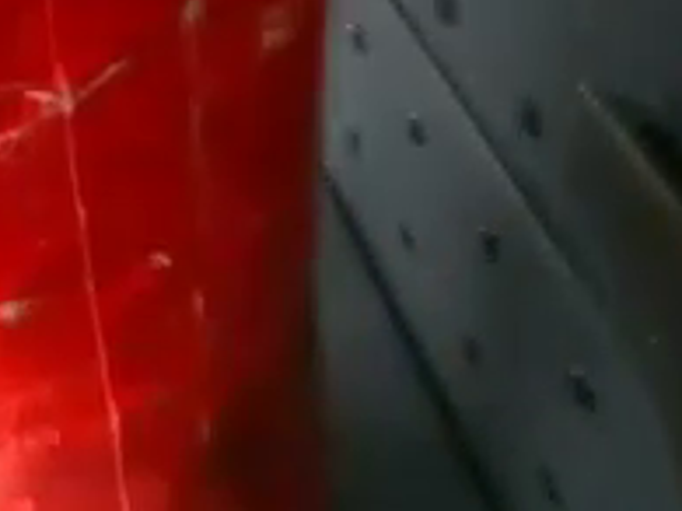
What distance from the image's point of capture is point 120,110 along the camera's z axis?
0.084 metres

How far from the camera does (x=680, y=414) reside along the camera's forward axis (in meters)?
0.112

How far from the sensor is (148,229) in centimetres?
9.2

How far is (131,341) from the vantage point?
98 mm

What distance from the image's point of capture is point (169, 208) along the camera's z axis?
0.301ft
